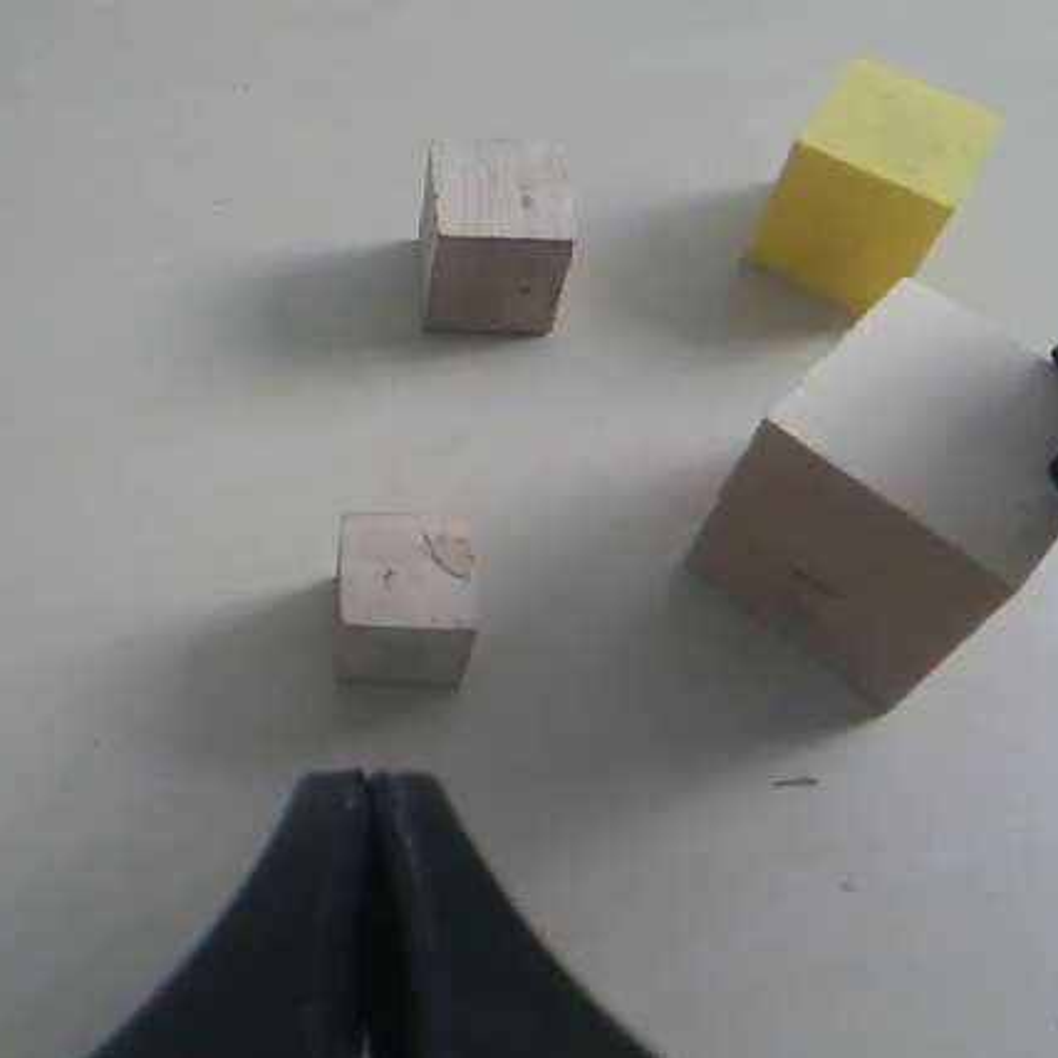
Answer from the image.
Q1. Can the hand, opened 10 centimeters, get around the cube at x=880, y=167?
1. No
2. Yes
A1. 2

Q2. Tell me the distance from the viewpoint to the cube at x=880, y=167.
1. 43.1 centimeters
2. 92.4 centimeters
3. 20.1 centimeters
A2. 1

